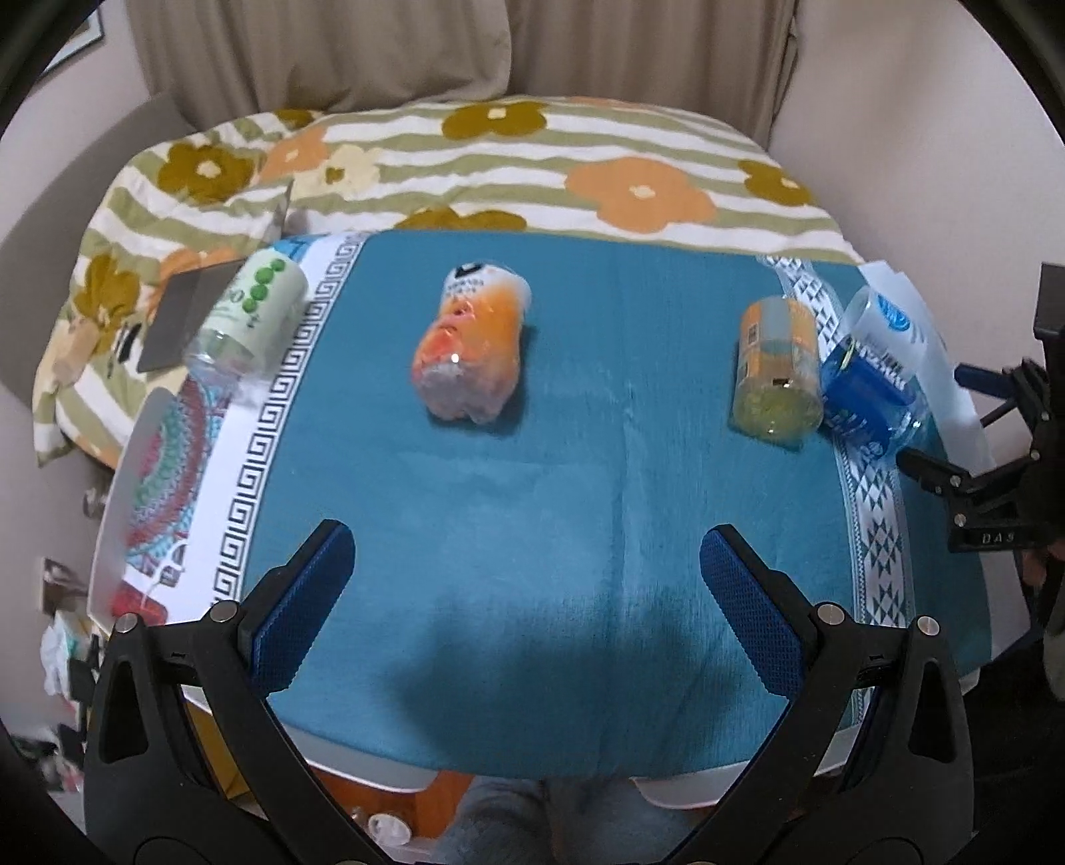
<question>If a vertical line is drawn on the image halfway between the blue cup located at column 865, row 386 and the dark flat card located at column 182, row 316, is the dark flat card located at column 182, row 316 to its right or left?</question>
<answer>Left</answer>
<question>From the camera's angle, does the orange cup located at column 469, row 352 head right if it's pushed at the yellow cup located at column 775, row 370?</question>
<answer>Yes</answer>
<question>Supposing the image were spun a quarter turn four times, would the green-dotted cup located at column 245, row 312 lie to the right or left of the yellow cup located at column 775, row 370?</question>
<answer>Left</answer>
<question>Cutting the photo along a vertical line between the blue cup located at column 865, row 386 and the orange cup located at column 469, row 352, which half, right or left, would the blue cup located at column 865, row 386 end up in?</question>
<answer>Right</answer>
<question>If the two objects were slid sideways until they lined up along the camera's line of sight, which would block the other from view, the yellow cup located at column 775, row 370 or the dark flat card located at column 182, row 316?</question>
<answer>The yellow cup</answer>
